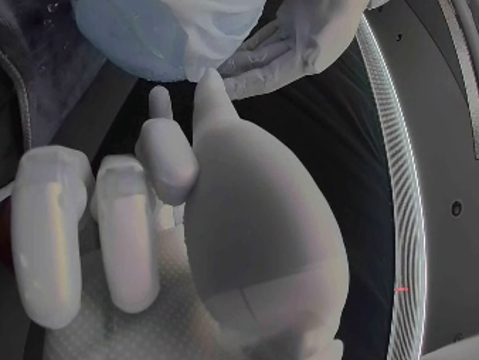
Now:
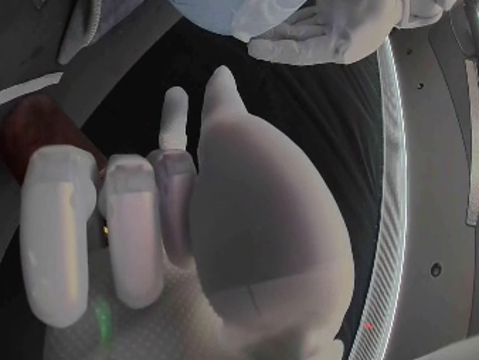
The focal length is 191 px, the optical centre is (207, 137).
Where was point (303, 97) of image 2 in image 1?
[291, 93]
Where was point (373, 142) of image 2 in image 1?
[368, 111]
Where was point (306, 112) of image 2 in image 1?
[297, 107]
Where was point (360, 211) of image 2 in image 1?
[371, 183]
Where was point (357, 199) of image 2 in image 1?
[366, 172]
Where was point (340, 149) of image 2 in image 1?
[338, 130]
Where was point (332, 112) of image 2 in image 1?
[322, 98]
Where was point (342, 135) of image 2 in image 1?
[337, 116]
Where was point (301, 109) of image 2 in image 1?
[291, 106]
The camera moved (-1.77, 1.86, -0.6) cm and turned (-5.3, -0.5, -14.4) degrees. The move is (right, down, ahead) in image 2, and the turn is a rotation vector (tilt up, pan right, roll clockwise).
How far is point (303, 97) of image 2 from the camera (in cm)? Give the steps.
Match in image 1: (291, 93)
Lens distortion: too large to triangulate
Estimated depth ≈ 102.8 cm
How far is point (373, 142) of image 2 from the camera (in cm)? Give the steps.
Match in image 1: (368, 111)
Lens distortion: too large to triangulate
Estimated depth ≈ 126.0 cm
